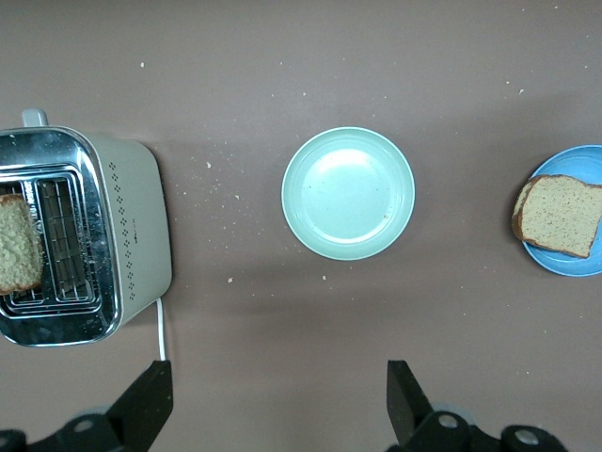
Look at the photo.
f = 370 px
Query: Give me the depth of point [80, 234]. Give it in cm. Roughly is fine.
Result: 40 centimetres
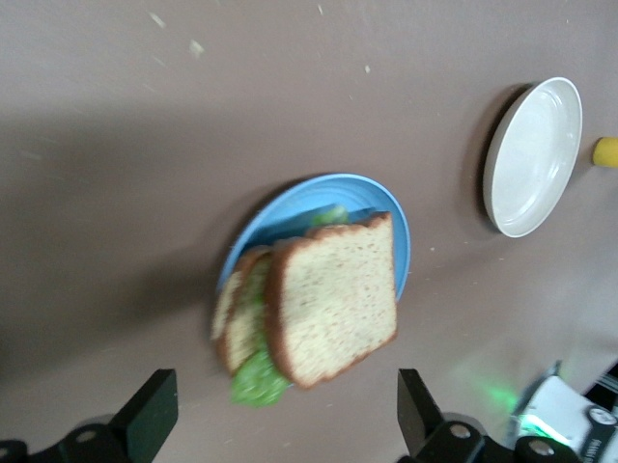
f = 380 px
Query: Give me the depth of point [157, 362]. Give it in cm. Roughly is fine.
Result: 29 centimetres
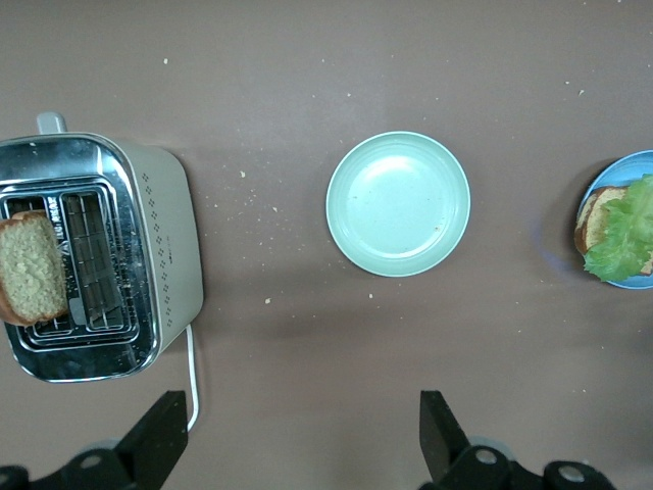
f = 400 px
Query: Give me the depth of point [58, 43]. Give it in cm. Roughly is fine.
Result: 51 centimetres
